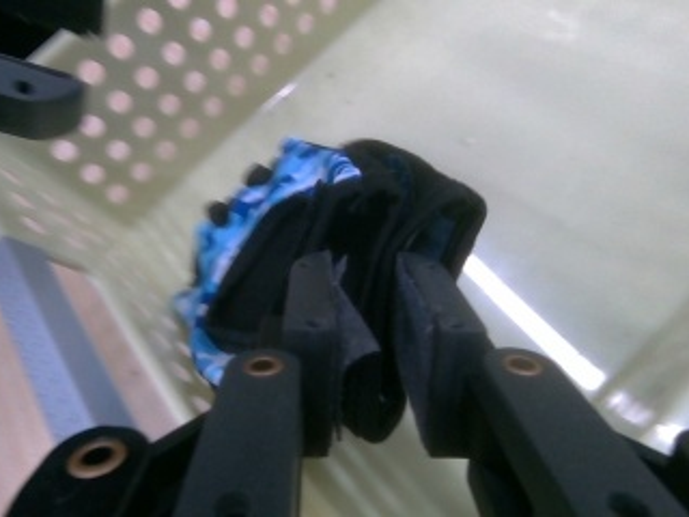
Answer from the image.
Tell me which of the spot at pixel (44,434) and the spot at pixel (539,272) sits nearer to the lens. the spot at pixel (539,272)
Straight-line distance, the spot at pixel (326,408) to the spot at pixel (330,50)? approx. 21.6 cm
nearer the camera? the spot at pixel (636,220) or the spot at pixel (326,408) the spot at pixel (326,408)
Give me the range from the camera to the spot at pixel (621,214). approx. 16.9 cm
Does the spot at pixel (330,50) lie farther from the camera than the spot at pixel (119,65)? yep
Distance of the spot at pixel (621,214) relative to the spot at pixel (636,220)? approx. 0.5 cm
Give the 3D distance separating the spot at pixel (119,65) and the spot at pixel (44,434). approx. 15.9 cm
